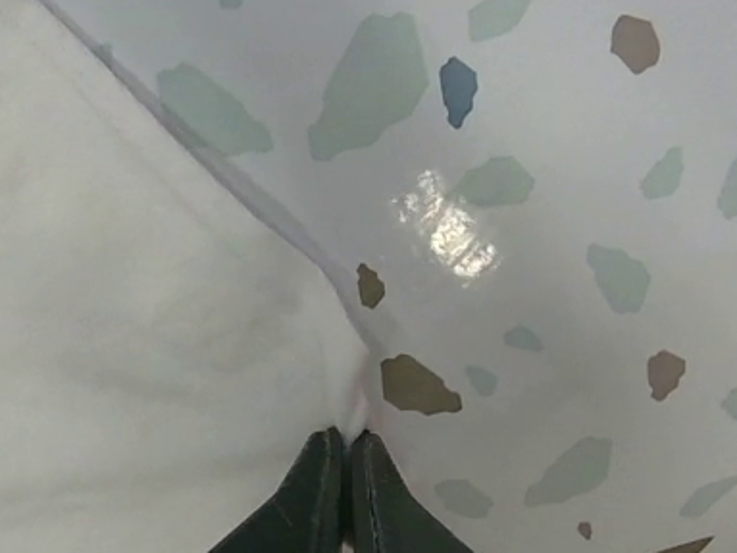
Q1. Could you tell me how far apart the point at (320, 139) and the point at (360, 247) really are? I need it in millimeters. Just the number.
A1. 21

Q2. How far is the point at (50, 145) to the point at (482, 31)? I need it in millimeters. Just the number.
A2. 75

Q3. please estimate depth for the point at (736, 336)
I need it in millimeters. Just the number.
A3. 157

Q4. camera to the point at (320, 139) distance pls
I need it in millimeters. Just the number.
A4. 135

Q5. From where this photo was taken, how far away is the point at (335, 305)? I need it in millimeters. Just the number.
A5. 143

